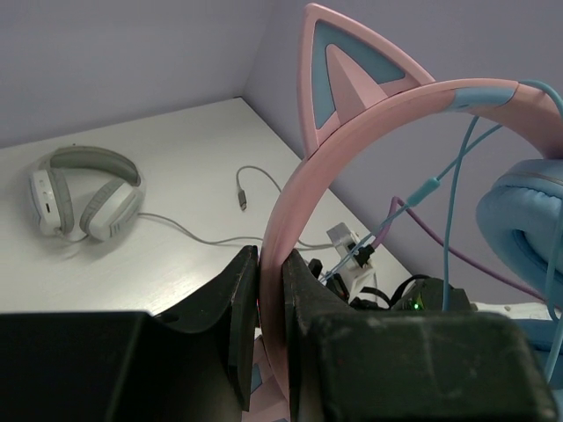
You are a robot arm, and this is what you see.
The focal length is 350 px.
Query: How distant is the spot at (460, 141) from the spot at (500, 264)?
1: 577 mm
2: 274 mm
3: 130 mm
4: 62 mm
Result: 2
Query: Work out how far the spot at (538, 135) is from the camera's viewpoint.
1: 138 mm
2: 224 mm
Result: 1
Query: Order the spot at (405, 38) and the spot at (469, 371) by distance to the camera: which is closest?
1: the spot at (405, 38)
2: the spot at (469, 371)
Result: 2
Query: hey which is further back, the spot at (234, 328) or the spot at (76, 388)
1: the spot at (76, 388)
2: the spot at (234, 328)
Result: 2
